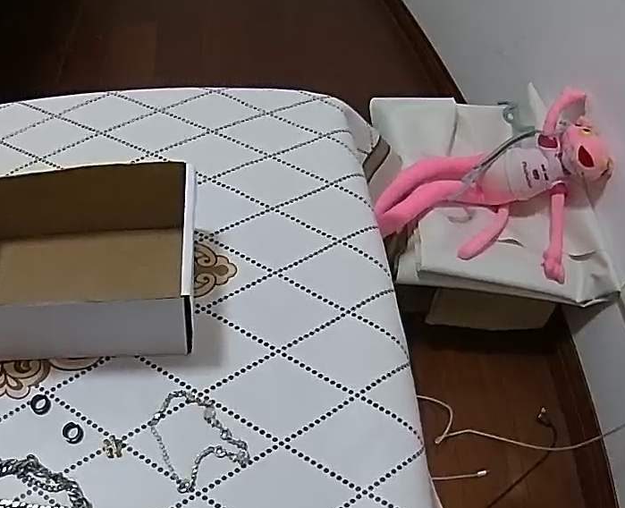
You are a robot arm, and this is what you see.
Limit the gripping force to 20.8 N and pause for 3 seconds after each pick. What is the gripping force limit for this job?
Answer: 20.8 N
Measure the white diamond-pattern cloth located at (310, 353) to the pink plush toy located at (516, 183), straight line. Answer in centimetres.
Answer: 60.7
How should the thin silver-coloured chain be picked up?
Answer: Gently, without pulling or tangling it.
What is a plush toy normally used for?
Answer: It is normally used for play, cuddling or decoration.
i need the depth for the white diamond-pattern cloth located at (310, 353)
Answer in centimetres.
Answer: 37.8
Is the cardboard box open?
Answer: Yes, the box is open at the top.
